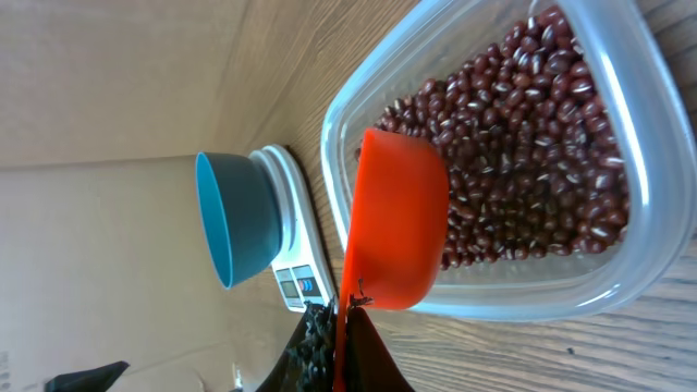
Are the camera and point x=317, y=150 less than 72 cm apart? (Y/N) Answer: Y
Tell me the distance from the camera to point x=612, y=264. Answer: 9.0 cm
Give me the range from the camera to point x=211, y=85. Answer: 72.0 cm
Length of the straight line joining point x=76, y=363 and point x=243, y=248? Answer: 94.3 cm
quick q: point x=76, y=363 farther from cam than point x=566, y=353? (Y/N) Answer: Y
Measure how far point x=612, y=264 and point x=317, y=150 are from each other. Answer: 31.8 cm
How far back from the lens is point x=172, y=170? Answer: 111.6 cm
